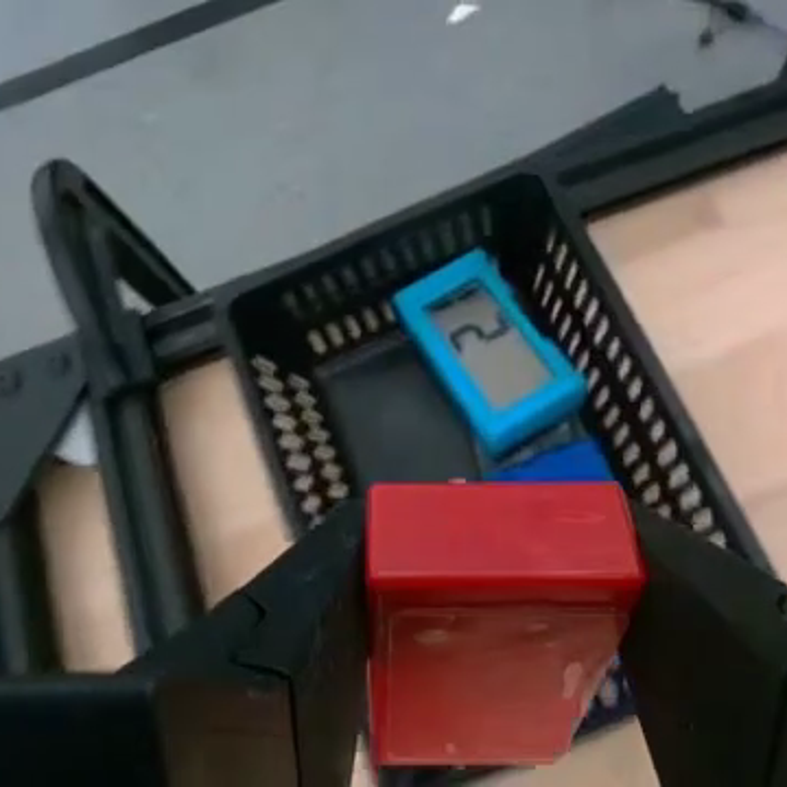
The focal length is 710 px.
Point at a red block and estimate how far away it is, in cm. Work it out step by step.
Pixel: (503, 560)
Edge pixels: (372, 624), (626, 624)
Size in pixels = 626 - 372 = 254 px
Physical size ~ 3.2 cm
Distance from the camera = focal length * physical size / size in pixels = 710 * 3.2 / 254 = 8.9 cm
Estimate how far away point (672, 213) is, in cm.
25.8
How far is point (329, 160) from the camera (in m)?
1.26
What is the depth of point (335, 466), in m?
0.24
